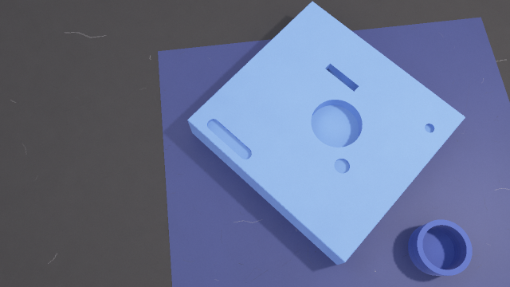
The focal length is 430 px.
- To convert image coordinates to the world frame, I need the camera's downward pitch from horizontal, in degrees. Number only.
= 71
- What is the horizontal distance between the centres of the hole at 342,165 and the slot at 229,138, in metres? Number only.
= 0.080
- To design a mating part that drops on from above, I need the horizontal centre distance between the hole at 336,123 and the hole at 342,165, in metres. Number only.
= 0.032
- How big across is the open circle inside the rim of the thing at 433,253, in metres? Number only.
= 0.029
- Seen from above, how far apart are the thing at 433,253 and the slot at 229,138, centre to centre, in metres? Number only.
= 0.162
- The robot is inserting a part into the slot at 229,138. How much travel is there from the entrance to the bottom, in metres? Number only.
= 0.003
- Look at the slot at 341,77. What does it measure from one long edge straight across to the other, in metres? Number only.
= 0.006
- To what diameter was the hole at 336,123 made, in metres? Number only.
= 0.036
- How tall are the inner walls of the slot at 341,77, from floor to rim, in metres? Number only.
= 0.008
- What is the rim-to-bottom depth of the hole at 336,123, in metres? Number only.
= 0.010
